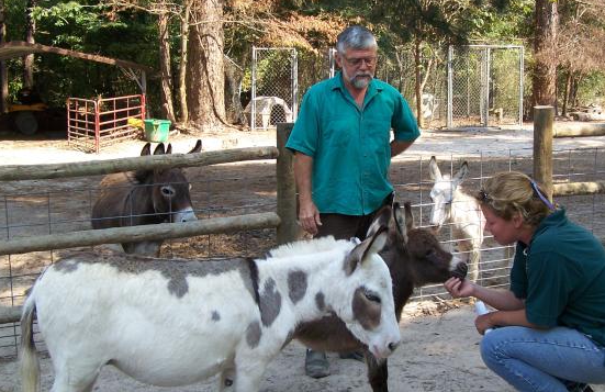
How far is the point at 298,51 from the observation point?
79.9 ft

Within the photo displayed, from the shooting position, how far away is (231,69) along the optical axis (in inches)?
967

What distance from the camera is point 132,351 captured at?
3484 millimetres

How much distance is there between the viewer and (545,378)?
155 inches

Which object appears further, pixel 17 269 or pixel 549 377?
pixel 17 269

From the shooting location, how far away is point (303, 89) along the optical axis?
24.8 metres

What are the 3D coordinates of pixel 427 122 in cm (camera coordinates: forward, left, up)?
(2494, -405, 238)

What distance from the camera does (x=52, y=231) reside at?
975 centimetres

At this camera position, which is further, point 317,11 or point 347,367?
point 317,11

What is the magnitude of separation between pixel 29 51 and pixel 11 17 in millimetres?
8912

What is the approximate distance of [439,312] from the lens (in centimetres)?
635

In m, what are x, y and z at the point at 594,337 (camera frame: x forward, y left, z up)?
(3.82, -1.46, -0.71)

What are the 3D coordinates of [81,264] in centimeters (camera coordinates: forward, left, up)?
(355, 100, -31)

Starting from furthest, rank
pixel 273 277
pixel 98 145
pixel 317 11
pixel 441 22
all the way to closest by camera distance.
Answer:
pixel 317 11 > pixel 98 145 > pixel 441 22 > pixel 273 277

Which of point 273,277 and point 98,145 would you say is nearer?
point 273,277

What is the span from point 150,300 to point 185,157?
6.92 feet

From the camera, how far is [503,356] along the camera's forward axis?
4.00 metres

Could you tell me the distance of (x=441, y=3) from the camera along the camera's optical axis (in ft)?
46.5

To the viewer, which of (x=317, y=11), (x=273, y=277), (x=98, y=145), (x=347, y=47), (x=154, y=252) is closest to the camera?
(x=273, y=277)

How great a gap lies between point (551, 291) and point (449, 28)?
7.14 m

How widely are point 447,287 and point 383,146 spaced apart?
3.71 ft

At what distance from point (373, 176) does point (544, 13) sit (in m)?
22.0

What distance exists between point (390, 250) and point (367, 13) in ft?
25.0
